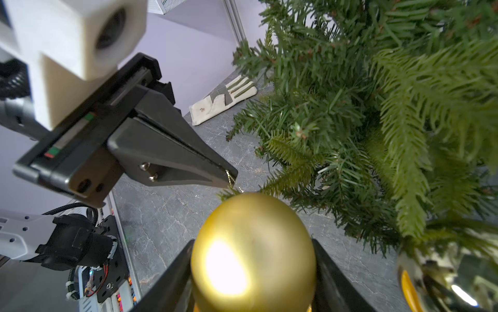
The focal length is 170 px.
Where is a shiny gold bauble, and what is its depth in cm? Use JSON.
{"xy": [253, 262], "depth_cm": 6.5}
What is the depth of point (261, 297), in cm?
6.2
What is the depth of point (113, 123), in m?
0.10
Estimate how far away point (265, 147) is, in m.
0.14
